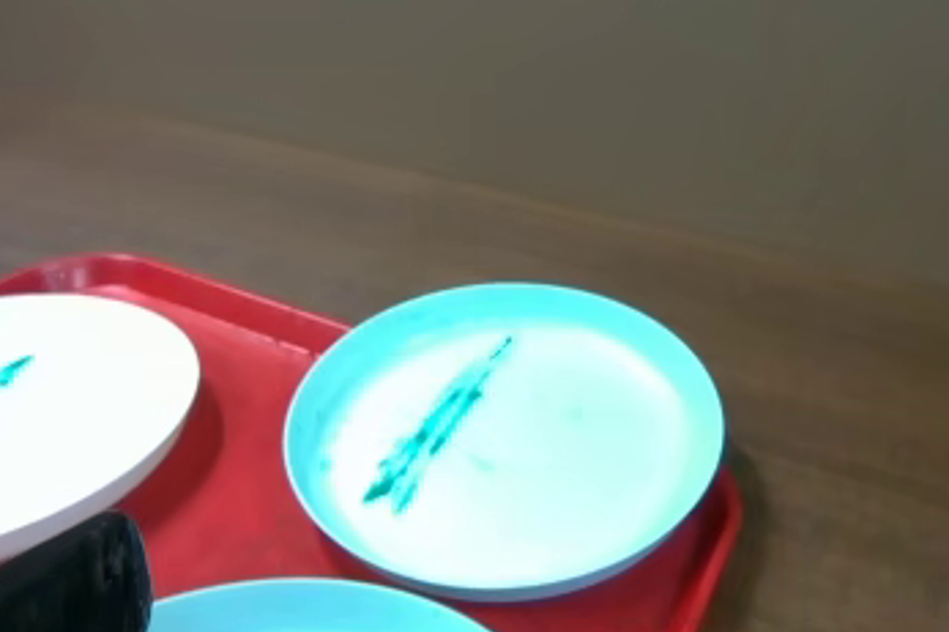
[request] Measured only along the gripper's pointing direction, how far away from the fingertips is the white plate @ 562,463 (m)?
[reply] 0.235 m
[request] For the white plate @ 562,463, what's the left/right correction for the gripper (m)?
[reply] 0.007 m to the left
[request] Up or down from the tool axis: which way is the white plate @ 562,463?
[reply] down
